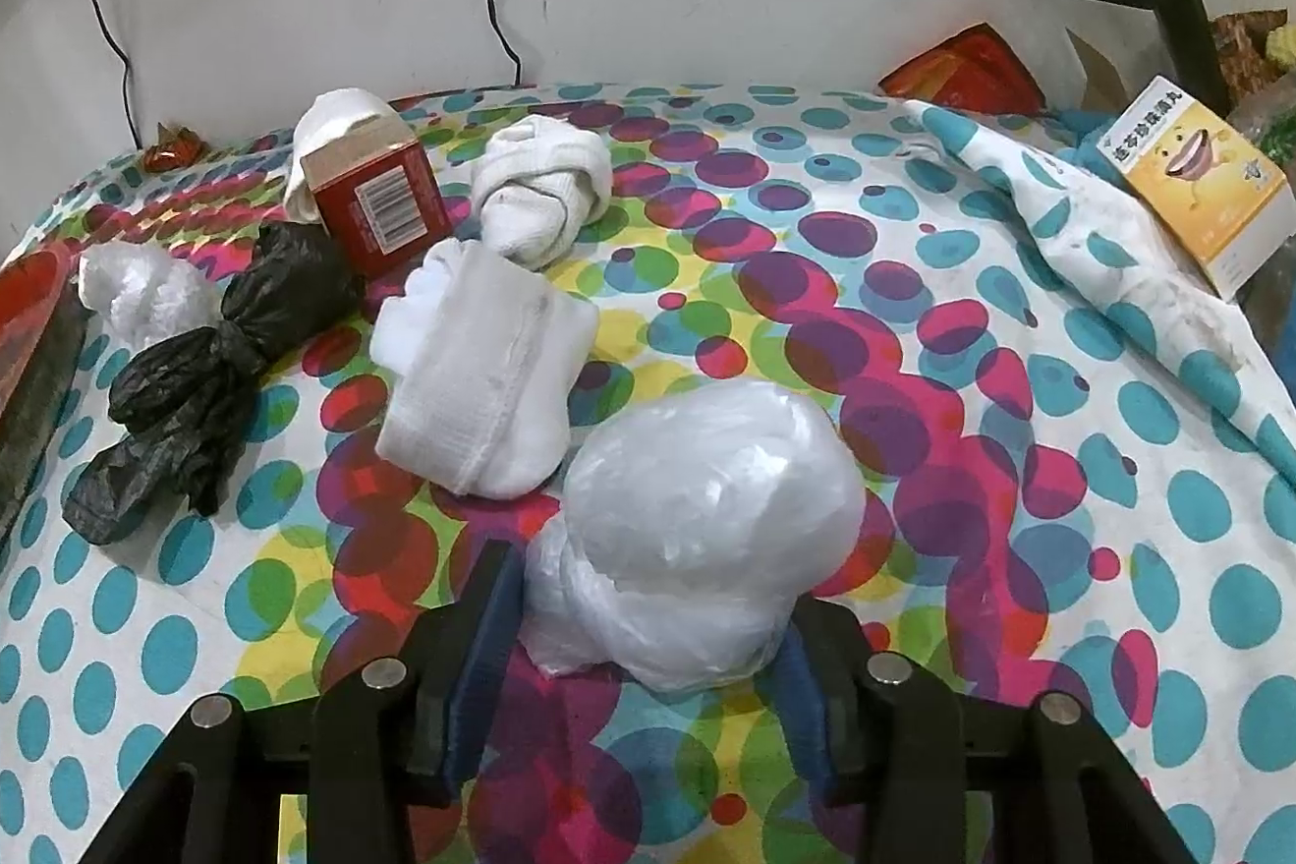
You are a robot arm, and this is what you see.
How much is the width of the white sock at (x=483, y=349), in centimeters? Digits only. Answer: 4.6
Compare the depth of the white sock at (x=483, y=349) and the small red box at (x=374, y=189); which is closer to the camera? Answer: white sock
